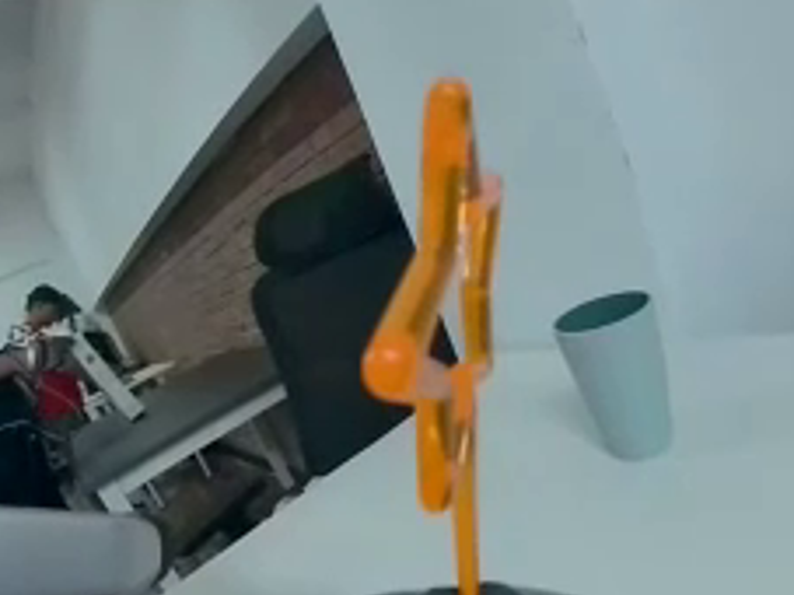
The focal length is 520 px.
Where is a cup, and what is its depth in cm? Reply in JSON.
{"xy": [617, 369], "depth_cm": 37.3}
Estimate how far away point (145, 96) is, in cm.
153.5
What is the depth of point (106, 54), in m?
1.657
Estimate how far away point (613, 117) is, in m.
0.528
